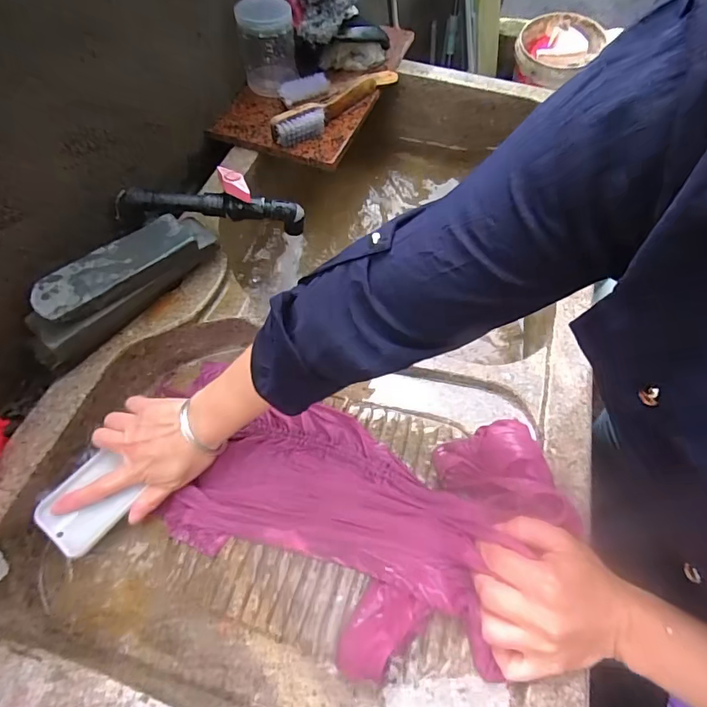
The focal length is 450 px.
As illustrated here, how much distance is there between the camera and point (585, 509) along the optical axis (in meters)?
0.43

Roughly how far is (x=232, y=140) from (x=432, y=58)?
3.637 feet

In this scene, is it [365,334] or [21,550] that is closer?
[365,334]

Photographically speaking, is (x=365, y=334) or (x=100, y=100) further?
(x=100, y=100)

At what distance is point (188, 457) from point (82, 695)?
17.3 centimetres

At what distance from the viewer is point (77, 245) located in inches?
19.80

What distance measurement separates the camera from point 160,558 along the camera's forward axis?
0.47 meters

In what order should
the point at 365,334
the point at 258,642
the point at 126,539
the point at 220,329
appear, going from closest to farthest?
the point at 365,334 < the point at 258,642 < the point at 126,539 < the point at 220,329

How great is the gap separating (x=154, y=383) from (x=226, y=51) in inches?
18.94

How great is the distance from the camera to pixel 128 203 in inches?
20.22

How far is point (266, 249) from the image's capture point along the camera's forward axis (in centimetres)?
72.3

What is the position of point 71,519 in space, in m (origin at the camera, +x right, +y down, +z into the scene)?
(-0.266, 0.151, 0.471)

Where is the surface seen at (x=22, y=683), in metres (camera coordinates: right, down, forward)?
(-0.237, 0.231, 0.376)

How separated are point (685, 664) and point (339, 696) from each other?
25.4 centimetres

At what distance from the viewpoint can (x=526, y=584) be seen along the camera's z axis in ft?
1.18

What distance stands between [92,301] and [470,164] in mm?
714

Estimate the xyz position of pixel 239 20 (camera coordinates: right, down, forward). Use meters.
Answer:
(-0.162, -0.476, 0.593)

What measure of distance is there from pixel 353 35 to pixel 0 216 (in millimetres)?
562

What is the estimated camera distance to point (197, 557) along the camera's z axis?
473 millimetres

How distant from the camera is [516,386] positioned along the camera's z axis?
1.628 ft

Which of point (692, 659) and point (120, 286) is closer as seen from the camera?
point (692, 659)

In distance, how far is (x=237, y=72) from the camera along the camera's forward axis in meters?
0.66

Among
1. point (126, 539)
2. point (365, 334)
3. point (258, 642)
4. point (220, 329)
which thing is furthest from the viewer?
point (220, 329)
